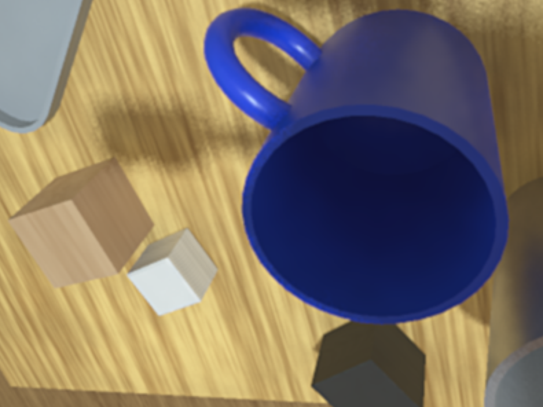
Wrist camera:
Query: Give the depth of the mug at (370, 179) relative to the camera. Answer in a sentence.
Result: Relative to the camera, the mug at (370, 179) sits at a depth of 26.0 centimeters.
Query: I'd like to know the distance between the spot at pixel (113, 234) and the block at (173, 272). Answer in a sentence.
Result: The direct distance between the spot at pixel (113, 234) and the block at (173, 272) works out to 3.6 centimeters.
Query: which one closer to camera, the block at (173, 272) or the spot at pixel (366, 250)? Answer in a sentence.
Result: Of the block at (173, 272) and the spot at pixel (366, 250), the one in front from the camera's view is the spot at pixel (366, 250).
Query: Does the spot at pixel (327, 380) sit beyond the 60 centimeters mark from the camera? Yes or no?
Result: No
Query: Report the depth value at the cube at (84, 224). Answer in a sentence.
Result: The distance from the camera to the cube at (84, 224) is 27.1 centimeters.
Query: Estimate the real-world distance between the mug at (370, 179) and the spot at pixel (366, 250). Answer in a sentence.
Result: The straight-line distance between the mug at (370, 179) and the spot at pixel (366, 250) is 5.3 centimeters.
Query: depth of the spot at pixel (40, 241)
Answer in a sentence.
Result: Along the camera's viewing axis, the spot at pixel (40, 241) is 28.5 centimeters out.
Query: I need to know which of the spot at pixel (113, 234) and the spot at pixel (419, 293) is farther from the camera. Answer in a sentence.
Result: Of the spot at pixel (113, 234) and the spot at pixel (419, 293), the camera is farther from the spot at pixel (113, 234).
